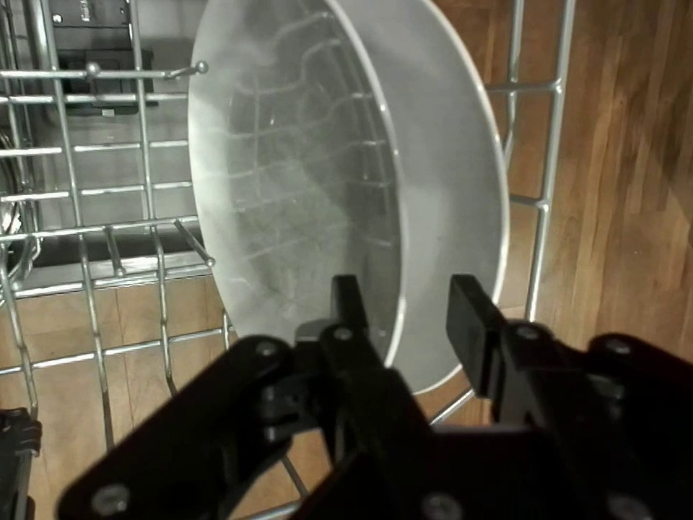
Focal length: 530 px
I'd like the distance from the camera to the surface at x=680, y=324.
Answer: 1565 mm
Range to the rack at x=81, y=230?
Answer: 298 mm
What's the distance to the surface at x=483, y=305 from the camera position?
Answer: 147 mm
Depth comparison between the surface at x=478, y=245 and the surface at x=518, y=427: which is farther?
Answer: the surface at x=478, y=245
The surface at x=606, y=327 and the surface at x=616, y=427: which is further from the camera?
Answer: the surface at x=606, y=327
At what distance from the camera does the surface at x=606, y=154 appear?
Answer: 1270 mm
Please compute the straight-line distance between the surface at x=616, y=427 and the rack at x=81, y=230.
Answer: 290 mm
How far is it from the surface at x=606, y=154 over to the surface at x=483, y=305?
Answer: 1282 mm
